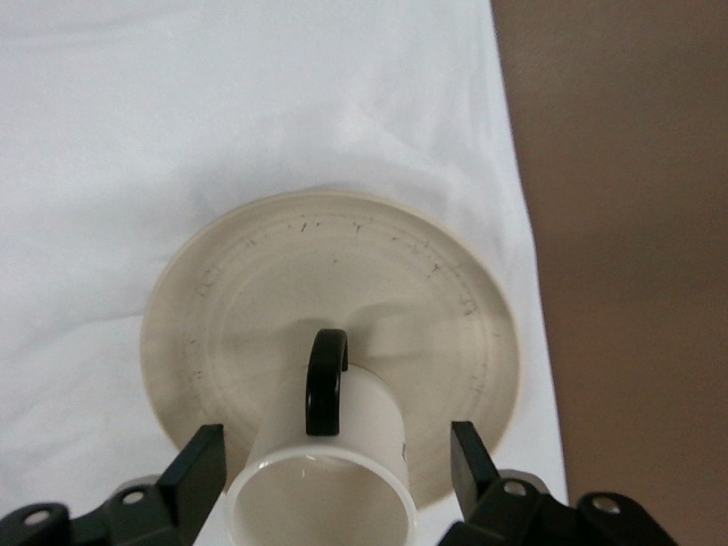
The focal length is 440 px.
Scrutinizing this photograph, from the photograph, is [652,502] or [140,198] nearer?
[140,198]

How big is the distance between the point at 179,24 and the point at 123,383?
0.23 m

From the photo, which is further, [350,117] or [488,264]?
[488,264]

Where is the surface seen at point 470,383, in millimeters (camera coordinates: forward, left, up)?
(283, -67, -70)

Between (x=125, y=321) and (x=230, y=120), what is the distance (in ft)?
0.49

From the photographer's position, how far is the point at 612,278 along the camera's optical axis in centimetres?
26.5

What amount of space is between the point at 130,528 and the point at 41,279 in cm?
24.8

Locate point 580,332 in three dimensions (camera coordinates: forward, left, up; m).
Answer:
(0.276, -0.135, -0.037)

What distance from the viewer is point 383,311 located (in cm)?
27.2

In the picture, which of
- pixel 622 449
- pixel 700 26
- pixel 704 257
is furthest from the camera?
pixel 622 449

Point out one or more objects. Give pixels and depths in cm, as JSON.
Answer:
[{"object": "mug", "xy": [342, 454], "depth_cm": 20.4}, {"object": "plate", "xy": [250, 296], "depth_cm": 27.3}]

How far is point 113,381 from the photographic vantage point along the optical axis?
0.30 m

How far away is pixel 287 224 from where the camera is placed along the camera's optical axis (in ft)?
0.84

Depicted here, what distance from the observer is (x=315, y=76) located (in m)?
0.24

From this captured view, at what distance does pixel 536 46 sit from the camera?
0.748 feet

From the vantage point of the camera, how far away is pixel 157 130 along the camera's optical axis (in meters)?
0.25

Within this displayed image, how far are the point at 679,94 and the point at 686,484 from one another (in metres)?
0.26

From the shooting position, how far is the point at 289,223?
25.5cm
